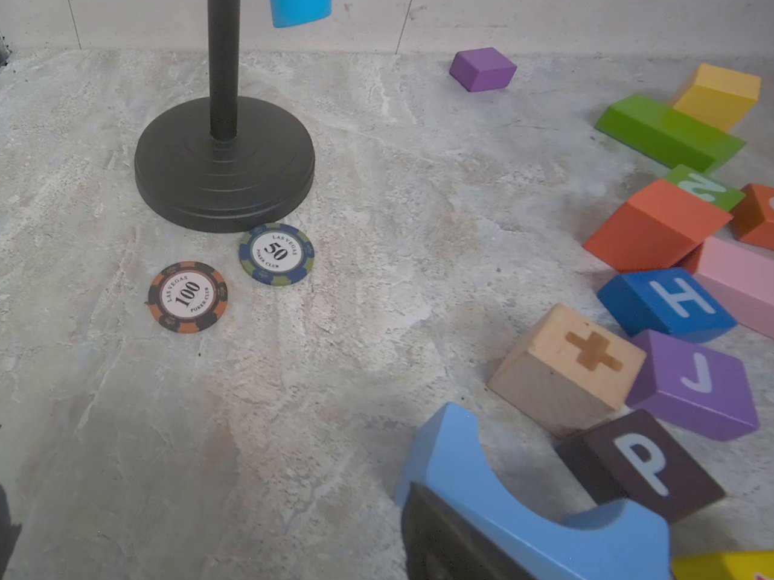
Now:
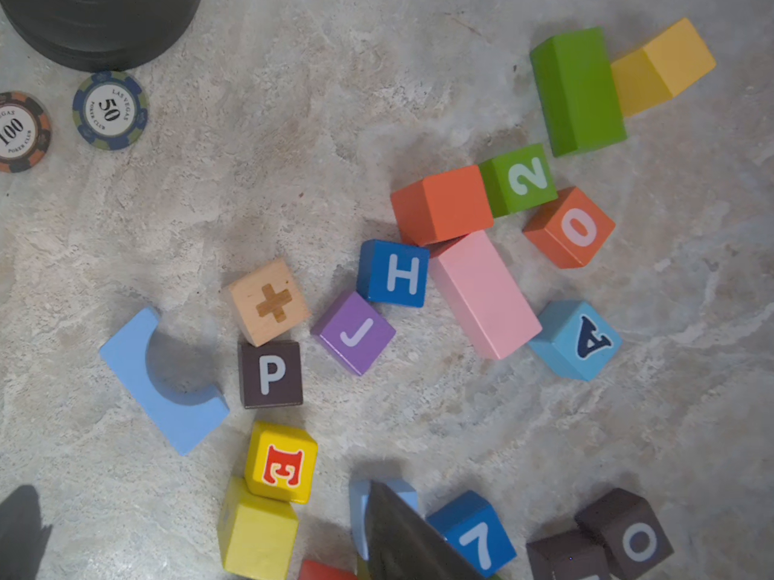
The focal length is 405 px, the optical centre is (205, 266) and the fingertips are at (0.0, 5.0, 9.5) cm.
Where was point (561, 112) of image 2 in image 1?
[672, 144]
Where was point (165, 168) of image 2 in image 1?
[351, 284]
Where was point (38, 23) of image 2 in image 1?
[195, 201]
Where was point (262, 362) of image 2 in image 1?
[623, 448]
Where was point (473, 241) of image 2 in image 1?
[715, 247]
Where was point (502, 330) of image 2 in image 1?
out of view
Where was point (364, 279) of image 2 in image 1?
[646, 317]
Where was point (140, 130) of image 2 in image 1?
[311, 259]
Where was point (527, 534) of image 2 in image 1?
out of view
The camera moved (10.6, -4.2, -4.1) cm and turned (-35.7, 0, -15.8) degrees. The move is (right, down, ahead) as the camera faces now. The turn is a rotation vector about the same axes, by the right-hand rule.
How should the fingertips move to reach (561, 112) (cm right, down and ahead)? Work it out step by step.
In image 1: (672, 144)
Lens distortion: small
Corrected for the turn = (672, 144) rotated by (35.7, 0, 15.8) degrees = (905, -18)
Disparity in x = 905 − 561 = 344 px
Pixels from centre = 905 − 205 = 700 px
Depth = (focal length × move right − pixels from centre × move ahead) ÷ disparity = (405 × 10.6 − 700 × (-4.1)) ÷ 344 = (4293 − (-2870)) ÷ 344 = 7163 ÷ 344 = 20.8 cm
Right of the camera ≈ 18.4 cm
Down from the camera ≈ -7.5 cm
Offset = (right, down, depth) − fingertips = (18.4, -7.5, 20.8) − (0.0, 5.0, 9.5) = (18.4, -12.5, 11.3) cm
Between the fingers? no
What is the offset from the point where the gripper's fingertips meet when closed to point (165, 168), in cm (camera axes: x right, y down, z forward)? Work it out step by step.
In image 1: (351, 284)
Lens distortion: small
Corrected for the turn = (351, 284) rotated by (35.7, 0, 15.8) degrees = (400, 56)
Disparity in x = 400 − 165 = 235 px
Pixels from centre = 400 − 205 = 195 px
Depth = (focal length × move right − pixels from centre × move ahead) ÷ disparity = (405 × 10.6 − 195 × (-4.1)) ÷ 235 = (4293 − (-799.5)) ÷ 235 = 5092.5 ÷ 235 = 21.7 cm
Right of the camera ≈ -2.2 cm
Down from the camera ≈ -5.0 cm
Offset = (right, down, depth) − fingertips = (-2.2, -5.0, 21.7) − (0.0, 5.0, 9.5) = (-2.2, -10.0, 12.2) cm
Between the fingers? no
